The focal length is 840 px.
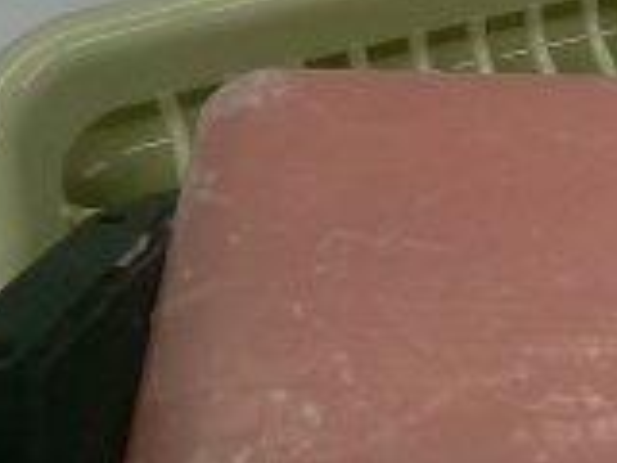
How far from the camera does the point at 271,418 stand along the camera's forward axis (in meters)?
0.069

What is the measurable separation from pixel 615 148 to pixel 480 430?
3.0 cm

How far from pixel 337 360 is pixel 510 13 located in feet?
0.263

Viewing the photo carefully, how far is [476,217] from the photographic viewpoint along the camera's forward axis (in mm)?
74

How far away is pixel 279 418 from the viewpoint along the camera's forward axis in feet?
0.226

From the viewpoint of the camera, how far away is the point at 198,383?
7.2 cm

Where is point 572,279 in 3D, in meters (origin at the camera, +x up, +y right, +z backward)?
(-0.004, 0.023, -0.070)

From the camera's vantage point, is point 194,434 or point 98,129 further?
point 98,129

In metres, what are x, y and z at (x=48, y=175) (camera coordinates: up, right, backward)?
(0.008, -0.035, -0.122)

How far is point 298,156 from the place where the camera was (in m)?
0.080

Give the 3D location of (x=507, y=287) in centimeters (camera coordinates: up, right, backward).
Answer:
(-0.5, 1.7, -7.1)

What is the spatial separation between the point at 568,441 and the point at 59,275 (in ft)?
0.154

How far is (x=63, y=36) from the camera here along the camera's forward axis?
0.397ft

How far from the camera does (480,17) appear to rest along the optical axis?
0.423ft

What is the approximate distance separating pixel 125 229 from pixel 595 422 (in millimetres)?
50

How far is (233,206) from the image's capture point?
3.10 inches

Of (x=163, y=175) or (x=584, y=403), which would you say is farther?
(x=163, y=175)

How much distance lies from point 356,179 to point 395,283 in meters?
0.011

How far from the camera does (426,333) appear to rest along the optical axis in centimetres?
7.0
